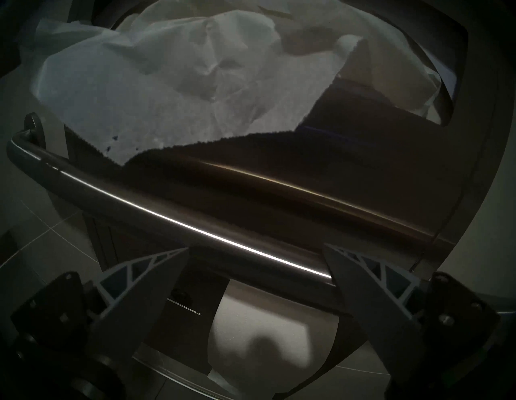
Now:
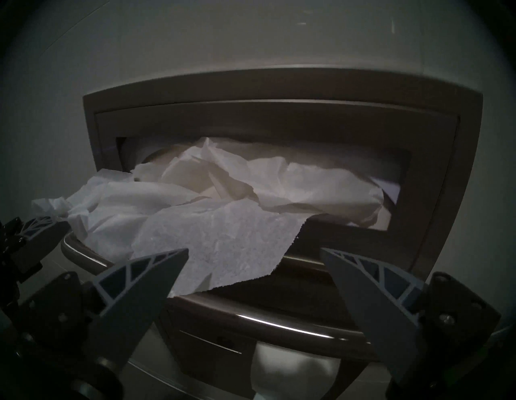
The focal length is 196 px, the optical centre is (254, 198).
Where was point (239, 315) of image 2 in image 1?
[204, 233]
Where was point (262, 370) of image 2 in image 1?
[225, 335]
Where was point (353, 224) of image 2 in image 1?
[399, 111]
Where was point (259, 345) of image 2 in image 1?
[225, 299]
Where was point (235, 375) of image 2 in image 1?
[190, 342]
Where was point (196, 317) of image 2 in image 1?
[135, 232]
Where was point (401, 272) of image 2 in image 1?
on the gripper
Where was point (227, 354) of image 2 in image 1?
[182, 314]
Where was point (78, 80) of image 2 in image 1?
out of view
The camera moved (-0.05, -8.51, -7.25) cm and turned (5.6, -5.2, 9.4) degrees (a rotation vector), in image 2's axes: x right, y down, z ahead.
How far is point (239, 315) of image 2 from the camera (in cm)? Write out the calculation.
In image 1: (204, 233)
Lens distortion: too large to triangulate
Estimated depth: about 19.9 cm
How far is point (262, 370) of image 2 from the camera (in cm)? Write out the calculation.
In image 1: (225, 335)
Lens distortion: too large to triangulate
Estimated depth: about 24.7 cm
